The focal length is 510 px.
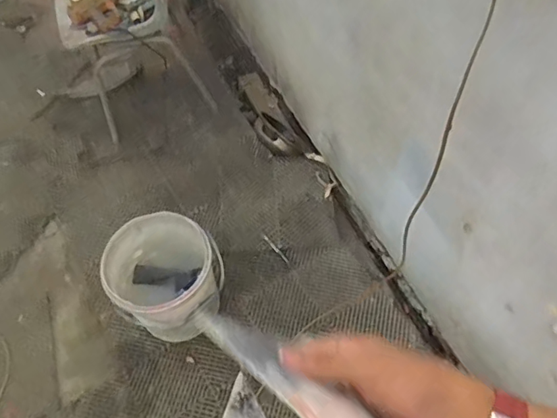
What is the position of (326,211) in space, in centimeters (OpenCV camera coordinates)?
(16.8, 1.0, 180.0)

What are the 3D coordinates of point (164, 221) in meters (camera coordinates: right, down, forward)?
(-0.327, 0.037, 1.469)

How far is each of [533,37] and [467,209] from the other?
1.494 ft

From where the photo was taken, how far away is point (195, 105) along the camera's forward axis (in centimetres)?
210.0

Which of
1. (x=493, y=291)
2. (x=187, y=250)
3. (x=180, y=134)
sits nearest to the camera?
(x=493, y=291)

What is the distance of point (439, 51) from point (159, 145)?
1.350 metres

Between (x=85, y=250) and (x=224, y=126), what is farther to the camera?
(x=224, y=126)

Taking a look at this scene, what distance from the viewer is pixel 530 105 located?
2.606ft

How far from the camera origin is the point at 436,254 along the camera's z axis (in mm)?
1288

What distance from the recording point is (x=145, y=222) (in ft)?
4.864

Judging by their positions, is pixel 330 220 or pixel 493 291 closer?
pixel 493 291

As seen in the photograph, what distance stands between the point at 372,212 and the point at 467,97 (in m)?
0.796

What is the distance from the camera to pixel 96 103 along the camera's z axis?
79.58 inches

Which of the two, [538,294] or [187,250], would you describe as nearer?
[538,294]

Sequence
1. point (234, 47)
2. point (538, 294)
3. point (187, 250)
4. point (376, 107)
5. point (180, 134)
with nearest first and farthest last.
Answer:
point (538, 294)
point (376, 107)
point (187, 250)
point (180, 134)
point (234, 47)

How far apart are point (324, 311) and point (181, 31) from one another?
1474 millimetres

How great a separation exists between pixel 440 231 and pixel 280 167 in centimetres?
82.3

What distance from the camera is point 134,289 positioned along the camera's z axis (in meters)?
1.546

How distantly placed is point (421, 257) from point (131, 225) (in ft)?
2.692

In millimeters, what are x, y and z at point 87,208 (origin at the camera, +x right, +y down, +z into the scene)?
(-709, -4, 1900)

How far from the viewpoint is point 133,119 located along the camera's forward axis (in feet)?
6.886

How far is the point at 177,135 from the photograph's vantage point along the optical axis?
2.057 meters

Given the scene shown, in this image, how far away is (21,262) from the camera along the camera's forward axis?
5.897 ft
